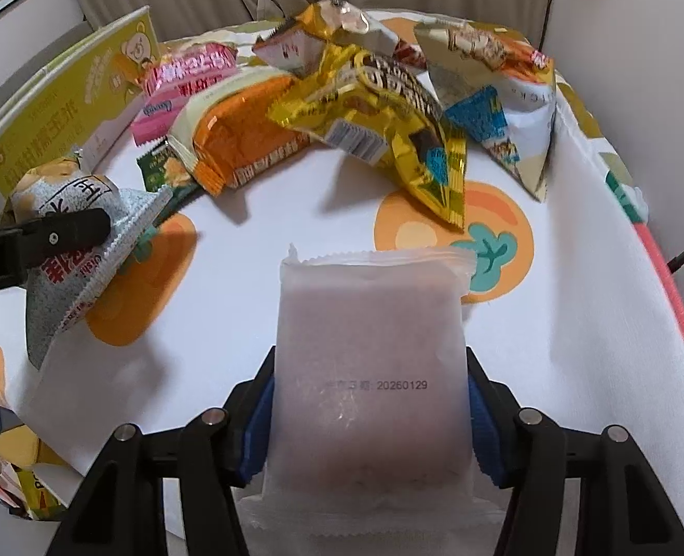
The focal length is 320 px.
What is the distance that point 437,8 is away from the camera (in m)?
0.91

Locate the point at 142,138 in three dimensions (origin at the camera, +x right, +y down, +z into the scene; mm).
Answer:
(-166, -111, 206)

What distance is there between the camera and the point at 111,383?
0.13m

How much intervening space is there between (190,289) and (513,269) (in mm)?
170

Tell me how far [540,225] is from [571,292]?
2.03 inches

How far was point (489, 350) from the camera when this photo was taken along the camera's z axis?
0.13m

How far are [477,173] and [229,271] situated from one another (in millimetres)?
158

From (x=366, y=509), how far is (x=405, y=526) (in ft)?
0.04

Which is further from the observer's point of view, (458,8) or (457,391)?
(458,8)

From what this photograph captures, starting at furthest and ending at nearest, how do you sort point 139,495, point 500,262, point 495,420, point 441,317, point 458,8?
point 458,8
point 500,262
point 441,317
point 495,420
point 139,495

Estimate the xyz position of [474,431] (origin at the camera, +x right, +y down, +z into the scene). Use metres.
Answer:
(0.038, 0.046, 0.080)

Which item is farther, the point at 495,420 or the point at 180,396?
the point at 180,396

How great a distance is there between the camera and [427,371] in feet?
0.29

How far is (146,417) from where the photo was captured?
0.12 m

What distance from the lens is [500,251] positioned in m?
0.15

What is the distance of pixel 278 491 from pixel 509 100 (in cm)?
21.7

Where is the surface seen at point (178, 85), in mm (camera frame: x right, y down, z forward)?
(-132, -149, 194)

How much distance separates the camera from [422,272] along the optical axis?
0.345ft

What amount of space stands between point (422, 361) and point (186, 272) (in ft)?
0.45

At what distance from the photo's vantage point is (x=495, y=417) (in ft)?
0.24

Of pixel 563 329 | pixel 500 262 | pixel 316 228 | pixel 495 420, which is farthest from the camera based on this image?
pixel 316 228

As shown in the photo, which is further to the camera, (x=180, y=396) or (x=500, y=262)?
(x=500, y=262)

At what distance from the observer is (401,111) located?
0.442 ft
